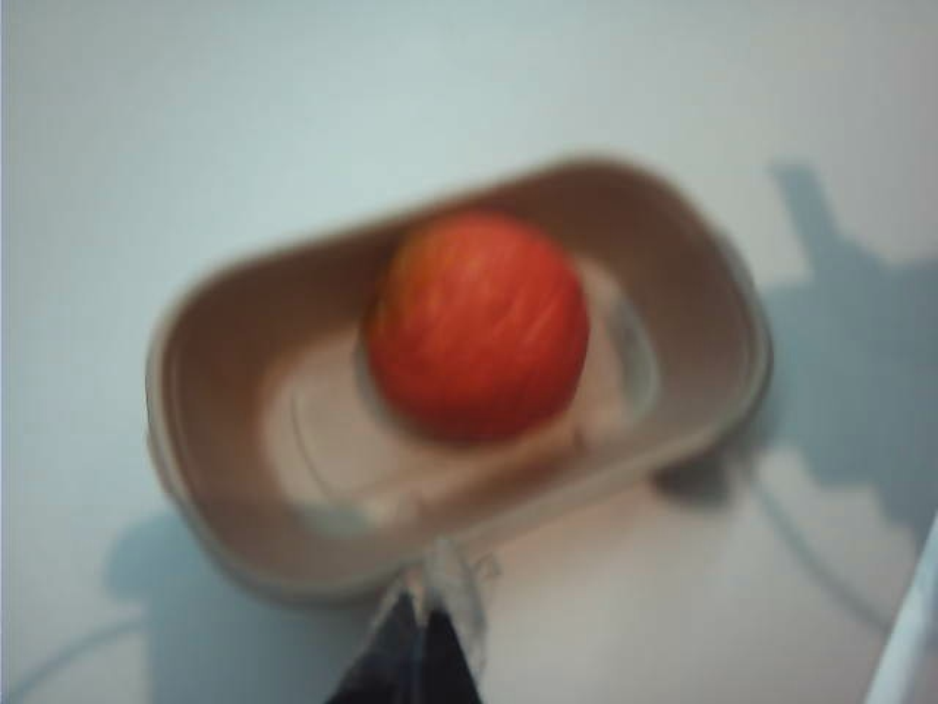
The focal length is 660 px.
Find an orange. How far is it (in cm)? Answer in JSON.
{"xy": [478, 326], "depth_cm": 18.3}
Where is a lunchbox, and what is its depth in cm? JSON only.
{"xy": [192, 442], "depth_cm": 19.7}
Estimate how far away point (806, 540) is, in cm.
24.6
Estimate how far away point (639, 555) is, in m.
0.24
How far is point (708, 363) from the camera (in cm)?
23.5
